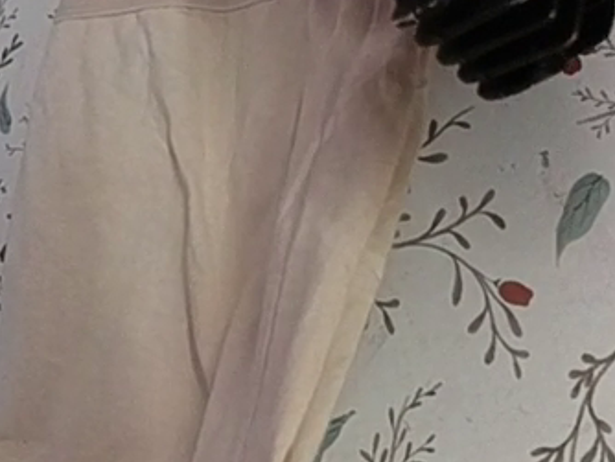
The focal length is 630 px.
What is the distance between the camera and the spot at pixel (x=43, y=346)? 0.200m
Give me the depth of the pale peach underwear at (x=192, y=231). 0.200m
what's the real distance the pale peach underwear at (x=192, y=231) to the spot at pixel (x=547, y=334) 0.115m
Of the two, the spot at pixel (x=269, y=96) and the spot at pixel (x=547, y=334), which one is farther back? The spot at pixel (x=269, y=96)
Where along the depth axis is the spot at pixel (x=306, y=142), counting from the camera? 0.195m
